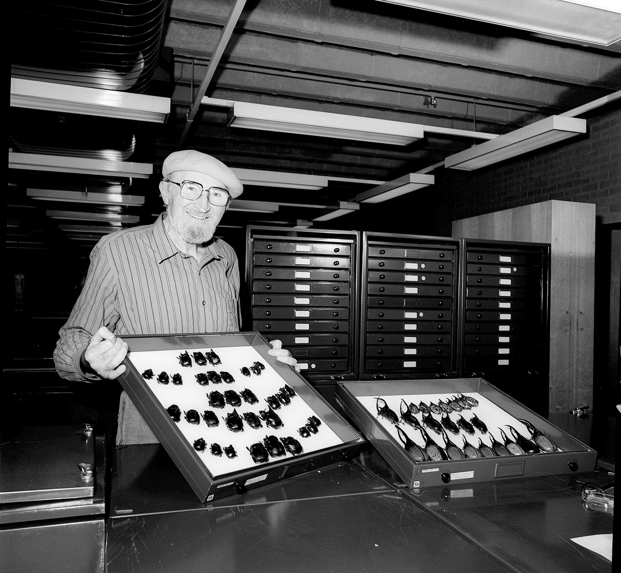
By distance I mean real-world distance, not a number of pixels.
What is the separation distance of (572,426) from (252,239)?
1.97 metres

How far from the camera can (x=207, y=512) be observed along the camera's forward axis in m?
1.02

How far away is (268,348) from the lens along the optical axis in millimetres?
1496

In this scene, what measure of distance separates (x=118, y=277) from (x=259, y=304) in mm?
1482

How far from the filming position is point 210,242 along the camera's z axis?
6.32 feet

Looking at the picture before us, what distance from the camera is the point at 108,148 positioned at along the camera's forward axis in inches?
170

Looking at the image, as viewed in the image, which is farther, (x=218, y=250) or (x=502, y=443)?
(x=218, y=250)

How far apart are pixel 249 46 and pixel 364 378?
102 inches

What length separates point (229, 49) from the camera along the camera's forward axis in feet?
12.5

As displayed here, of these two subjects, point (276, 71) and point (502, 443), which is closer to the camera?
point (502, 443)

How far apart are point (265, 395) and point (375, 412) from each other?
1.14 feet

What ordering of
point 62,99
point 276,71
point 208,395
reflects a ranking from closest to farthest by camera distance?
1. point 208,395
2. point 62,99
3. point 276,71

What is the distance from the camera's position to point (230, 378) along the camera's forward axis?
1347mm

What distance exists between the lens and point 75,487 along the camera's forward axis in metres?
0.90

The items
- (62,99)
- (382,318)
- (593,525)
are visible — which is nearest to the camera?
(593,525)

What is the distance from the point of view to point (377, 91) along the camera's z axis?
4637 mm

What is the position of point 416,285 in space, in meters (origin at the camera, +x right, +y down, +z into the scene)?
(0.71, 0.00, 3.35)

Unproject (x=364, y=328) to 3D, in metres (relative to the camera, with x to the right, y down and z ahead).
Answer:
(0.35, 0.27, 3.23)

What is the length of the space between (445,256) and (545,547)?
8.51ft

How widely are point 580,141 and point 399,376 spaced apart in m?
3.20

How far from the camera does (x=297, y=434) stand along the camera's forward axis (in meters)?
1.25

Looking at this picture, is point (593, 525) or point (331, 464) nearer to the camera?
point (593, 525)

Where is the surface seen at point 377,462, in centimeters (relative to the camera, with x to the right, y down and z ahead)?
(18, 49, 138)
